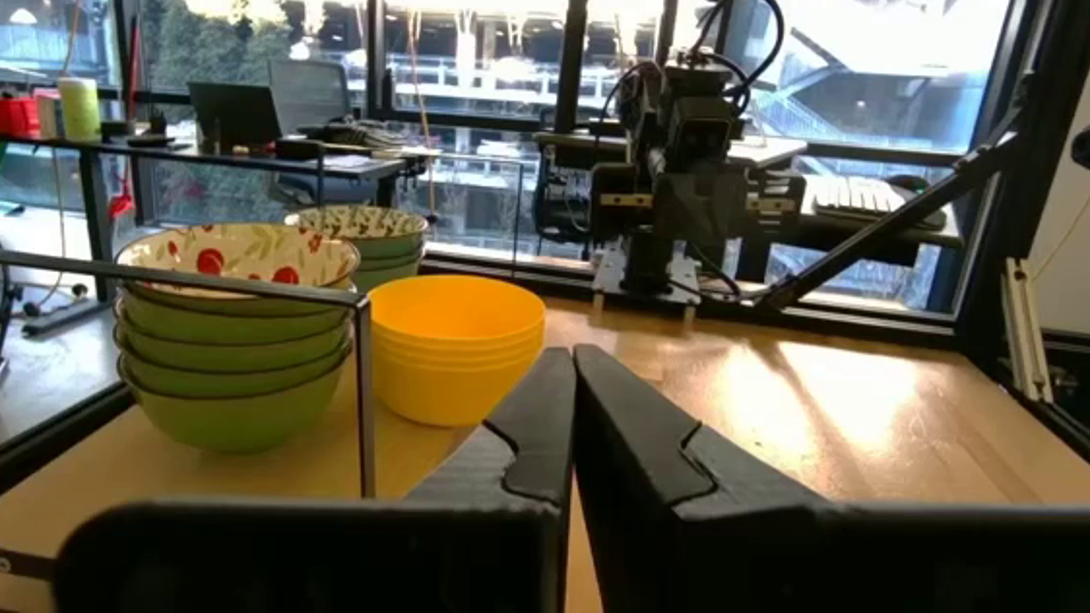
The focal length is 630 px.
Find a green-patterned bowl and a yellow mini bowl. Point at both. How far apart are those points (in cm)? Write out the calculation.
Green-patterned bowl: pixel (179, 324), depth: about 29.2 cm
Yellow mini bowl: pixel (472, 313), depth: about 45.6 cm
Gap in the image plane: about 12.8 cm
Depth gap = 45.6 - 29.2 = 16.4 cm
Total distance = sqrt(gap in the image plane^2 + depth gap^2) = sqrt(12.8^2 + 16.4^2) = 20.8 cm
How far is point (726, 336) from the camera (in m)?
0.694
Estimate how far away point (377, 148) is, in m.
2.296
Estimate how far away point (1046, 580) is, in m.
0.035
